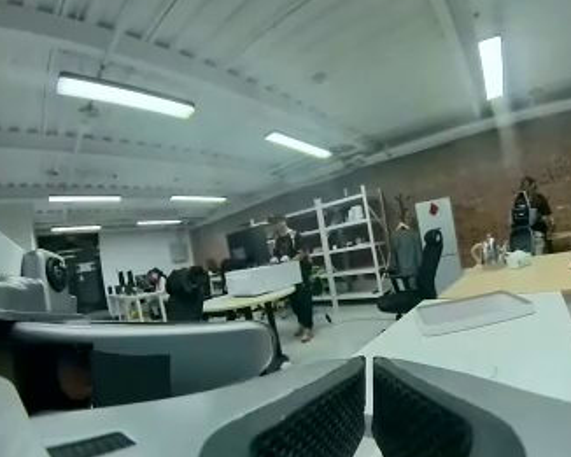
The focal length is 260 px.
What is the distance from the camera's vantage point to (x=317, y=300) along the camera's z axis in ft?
16.289

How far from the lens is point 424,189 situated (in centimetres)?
392.1

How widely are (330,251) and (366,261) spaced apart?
0.700m

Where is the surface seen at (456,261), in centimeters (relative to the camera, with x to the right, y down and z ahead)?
(230.8, 47.1, 309.7)

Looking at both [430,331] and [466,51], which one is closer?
[430,331]

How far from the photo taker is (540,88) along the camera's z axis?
2.316 meters

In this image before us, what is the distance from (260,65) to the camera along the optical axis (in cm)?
235.7

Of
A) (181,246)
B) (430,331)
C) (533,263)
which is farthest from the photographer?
(181,246)

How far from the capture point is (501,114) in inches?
106.45

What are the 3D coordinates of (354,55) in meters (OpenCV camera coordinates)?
(0.563, -1.661, 2.211)

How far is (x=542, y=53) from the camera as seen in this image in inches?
66.25

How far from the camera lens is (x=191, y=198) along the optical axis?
5597mm

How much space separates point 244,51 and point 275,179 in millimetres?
3459

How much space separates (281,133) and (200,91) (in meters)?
0.999

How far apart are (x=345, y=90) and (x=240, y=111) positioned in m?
1.273

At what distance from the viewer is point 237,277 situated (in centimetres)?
262.2

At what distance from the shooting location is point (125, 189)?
5.281m

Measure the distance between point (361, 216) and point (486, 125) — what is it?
2426 mm

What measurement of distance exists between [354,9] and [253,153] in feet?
10.189

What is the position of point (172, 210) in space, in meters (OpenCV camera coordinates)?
(-2.755, -0.417, 6.611)

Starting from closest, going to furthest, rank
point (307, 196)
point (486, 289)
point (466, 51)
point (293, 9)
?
1. point (486, 289)
2. point (293, 9)
3. point (466, 51)
4. point (307, 196)

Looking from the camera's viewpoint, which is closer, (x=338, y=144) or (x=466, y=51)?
(x=466, y=51)
